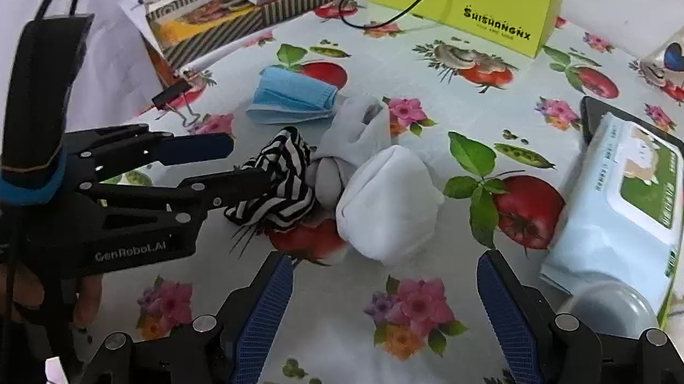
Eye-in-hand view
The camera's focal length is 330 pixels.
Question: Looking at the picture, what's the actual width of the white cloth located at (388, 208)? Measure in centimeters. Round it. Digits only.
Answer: 6

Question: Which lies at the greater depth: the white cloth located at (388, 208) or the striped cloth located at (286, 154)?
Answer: striped cloth

